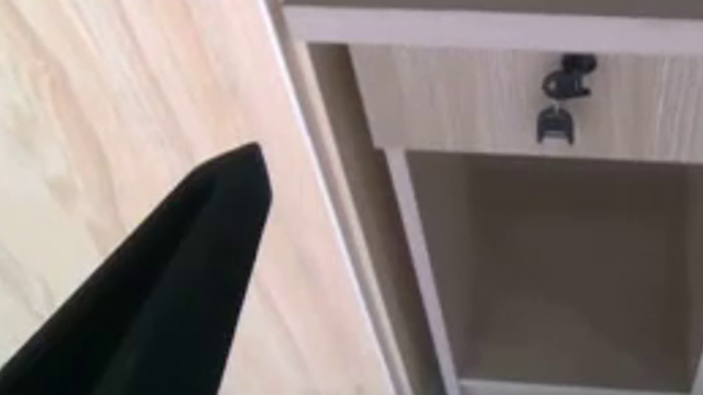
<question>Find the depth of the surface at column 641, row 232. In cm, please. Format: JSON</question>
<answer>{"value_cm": 108.0}</answer>
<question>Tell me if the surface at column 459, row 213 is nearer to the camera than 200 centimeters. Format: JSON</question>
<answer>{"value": true}</answer>
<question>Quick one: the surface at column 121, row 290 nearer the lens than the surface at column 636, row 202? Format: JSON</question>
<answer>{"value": true}</answer>
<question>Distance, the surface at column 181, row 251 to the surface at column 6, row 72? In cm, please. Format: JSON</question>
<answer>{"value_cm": 57.8}</answer>
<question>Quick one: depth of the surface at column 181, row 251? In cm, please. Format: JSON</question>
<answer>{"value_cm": 11.1}</answer>
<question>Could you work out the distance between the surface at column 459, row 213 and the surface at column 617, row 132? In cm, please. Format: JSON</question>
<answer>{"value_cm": 34.8}</answer>
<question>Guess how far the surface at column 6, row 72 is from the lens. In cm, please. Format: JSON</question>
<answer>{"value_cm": 64.5}</answer>
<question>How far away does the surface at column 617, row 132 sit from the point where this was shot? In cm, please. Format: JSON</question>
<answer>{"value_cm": 59.8}</answer>
